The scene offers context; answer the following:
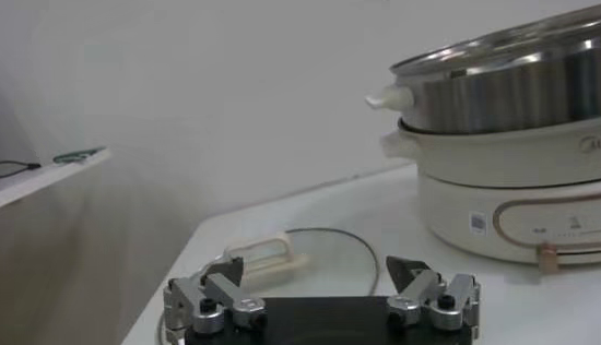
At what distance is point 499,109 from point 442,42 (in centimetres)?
43.4

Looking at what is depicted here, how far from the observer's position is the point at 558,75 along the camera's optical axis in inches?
11.15

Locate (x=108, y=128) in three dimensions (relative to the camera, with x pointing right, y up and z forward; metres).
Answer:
(-0.401, 0.092, 0.744)

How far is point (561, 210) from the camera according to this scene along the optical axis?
0.315 metres

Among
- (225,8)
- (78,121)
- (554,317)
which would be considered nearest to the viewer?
(554,317)

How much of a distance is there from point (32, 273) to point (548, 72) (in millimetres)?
1053

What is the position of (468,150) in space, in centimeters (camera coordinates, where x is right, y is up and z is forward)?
(16.2, 2.2, 34.8)

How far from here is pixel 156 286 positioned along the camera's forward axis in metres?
0.844

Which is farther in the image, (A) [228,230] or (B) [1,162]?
(B) [1,162]

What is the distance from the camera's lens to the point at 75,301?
856 mm

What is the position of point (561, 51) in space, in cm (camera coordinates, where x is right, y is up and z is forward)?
(20.1, 9.3, 27.8)

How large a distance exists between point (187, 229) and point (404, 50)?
1.948 ft

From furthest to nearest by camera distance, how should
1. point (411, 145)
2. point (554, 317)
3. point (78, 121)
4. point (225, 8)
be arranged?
point (78, 121) → point (225, 8) → point (411, 145) → point (554, 317)

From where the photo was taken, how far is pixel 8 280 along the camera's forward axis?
2.768 ft

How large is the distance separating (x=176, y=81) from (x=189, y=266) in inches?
14.53

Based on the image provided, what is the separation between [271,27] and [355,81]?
192 millimetres

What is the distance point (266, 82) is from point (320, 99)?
114mm

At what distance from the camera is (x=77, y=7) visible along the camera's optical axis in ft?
2.233

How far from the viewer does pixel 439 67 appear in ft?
1.116

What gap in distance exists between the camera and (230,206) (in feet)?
2.589

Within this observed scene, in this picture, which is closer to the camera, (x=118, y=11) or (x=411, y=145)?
(x=411, y=145)

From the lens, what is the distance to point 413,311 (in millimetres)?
151

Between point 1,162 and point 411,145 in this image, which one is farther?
point 1,162
